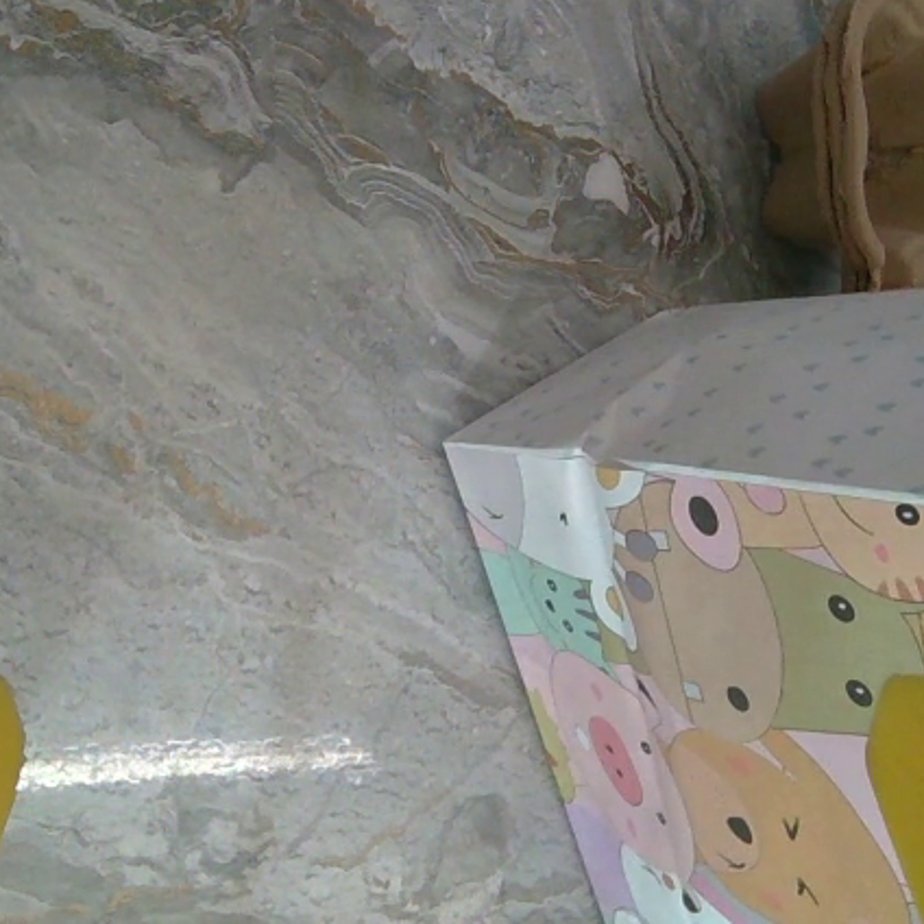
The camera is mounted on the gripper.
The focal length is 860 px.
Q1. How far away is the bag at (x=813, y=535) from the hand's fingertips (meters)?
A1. Distance from the claw tips to the bag at (x=813, y=535) is estimated at 0.095 metres.

